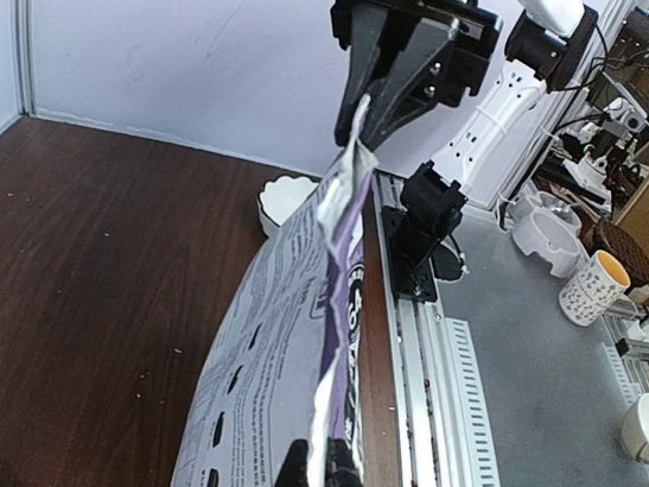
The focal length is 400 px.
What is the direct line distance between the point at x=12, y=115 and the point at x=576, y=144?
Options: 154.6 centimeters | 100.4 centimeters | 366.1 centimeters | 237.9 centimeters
154.6 centimeters
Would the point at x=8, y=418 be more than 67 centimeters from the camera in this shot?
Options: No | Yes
No
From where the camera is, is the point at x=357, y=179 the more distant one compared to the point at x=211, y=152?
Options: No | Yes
No
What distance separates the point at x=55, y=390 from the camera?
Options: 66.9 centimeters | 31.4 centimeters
31.4 centimeters
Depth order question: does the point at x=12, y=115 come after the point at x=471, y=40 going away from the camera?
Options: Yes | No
Yes
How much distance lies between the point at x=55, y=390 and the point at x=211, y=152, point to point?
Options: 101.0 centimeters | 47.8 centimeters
47.8 centimeters
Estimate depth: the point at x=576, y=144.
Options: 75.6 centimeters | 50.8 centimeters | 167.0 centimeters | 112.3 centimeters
112.3 centimeters
